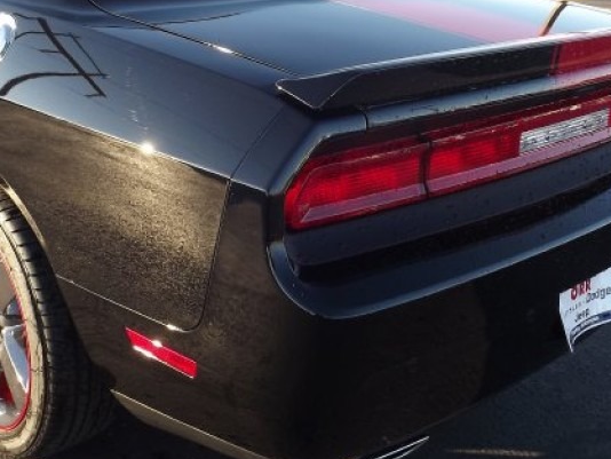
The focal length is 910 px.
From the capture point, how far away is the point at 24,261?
7.09ft

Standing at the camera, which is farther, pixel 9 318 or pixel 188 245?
pixel 9 318

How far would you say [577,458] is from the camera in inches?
105

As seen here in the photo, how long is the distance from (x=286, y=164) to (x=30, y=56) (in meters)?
0.85

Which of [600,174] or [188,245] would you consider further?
[600,174]

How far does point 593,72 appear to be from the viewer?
7.39ft

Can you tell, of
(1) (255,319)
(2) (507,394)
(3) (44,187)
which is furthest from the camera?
(2) (507,394)

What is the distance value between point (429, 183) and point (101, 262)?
72 centimetres

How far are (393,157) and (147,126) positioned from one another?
51 centimetres

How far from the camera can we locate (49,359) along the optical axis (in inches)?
85.5

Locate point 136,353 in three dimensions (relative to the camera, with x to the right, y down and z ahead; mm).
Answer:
(-367, 268, 1972)

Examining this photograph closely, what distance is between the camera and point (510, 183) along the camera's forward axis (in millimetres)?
2085

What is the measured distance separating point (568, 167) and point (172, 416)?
1.10 m

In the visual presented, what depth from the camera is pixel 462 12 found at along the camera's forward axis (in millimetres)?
2528

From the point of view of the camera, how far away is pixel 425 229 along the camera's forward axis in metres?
1.90

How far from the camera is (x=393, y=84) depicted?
179 cm

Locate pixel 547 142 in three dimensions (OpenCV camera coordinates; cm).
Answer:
(56, -21, 219)

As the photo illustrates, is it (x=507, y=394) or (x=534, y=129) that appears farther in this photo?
(x=507, y=394)

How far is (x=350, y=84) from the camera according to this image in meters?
1.72

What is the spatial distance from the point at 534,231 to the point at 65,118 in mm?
1087

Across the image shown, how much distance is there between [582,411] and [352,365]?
1389 mm

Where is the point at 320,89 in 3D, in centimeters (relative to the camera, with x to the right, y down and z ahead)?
(3, -26, 170)

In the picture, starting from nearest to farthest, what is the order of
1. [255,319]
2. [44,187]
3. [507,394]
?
[255,319], [44,187], [507,394]
